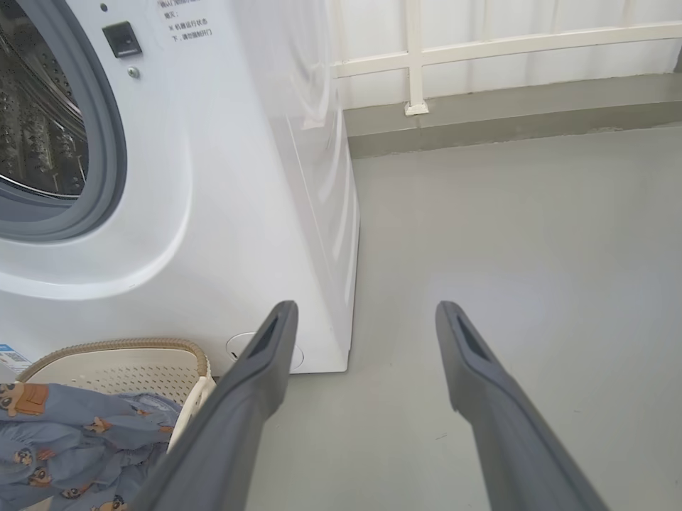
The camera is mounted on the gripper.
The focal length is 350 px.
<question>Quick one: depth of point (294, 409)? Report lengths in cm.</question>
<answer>Somewhere near 50.7 centimeters.</answer>
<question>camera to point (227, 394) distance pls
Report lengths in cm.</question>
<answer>Roughly 7.2 centimeters.</answer>
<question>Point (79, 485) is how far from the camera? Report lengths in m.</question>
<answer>That's 0.403 meters.</answer>
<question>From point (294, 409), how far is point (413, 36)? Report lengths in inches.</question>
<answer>About 37.0 inches apart.</answer>
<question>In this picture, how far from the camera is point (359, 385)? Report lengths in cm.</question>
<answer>Estimated at 51.4 centimeters.</answer>
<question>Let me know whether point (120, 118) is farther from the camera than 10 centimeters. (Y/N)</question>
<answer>Y.</answer>
